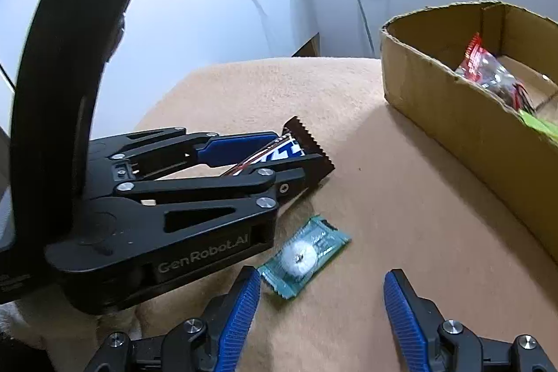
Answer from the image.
Q: Determine the length of the packet located at [318, 241]. I need it in centimetres. A rough figure will do.
A: 4 cm.
Q: The packet located at [318, 241] — depth in centimetres? A rough figure will do.
A: 14 cm.
Q: Find the depth of the cardboard box. I need it in centimetres. A rough figure will do.
A: 12 cm.
